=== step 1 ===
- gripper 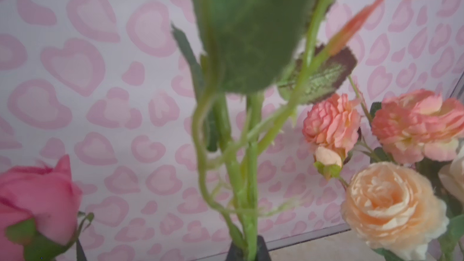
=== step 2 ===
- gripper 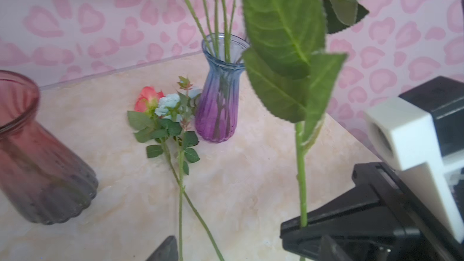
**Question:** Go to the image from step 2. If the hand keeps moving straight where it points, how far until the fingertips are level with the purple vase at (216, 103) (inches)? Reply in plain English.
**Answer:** 13.4 inches.

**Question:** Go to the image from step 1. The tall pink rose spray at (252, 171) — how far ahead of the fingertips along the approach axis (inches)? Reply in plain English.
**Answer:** That'd be 0.2 inches.

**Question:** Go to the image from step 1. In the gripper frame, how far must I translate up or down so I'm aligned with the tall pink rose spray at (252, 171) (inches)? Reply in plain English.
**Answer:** 1.5 inches up in the wrist view.

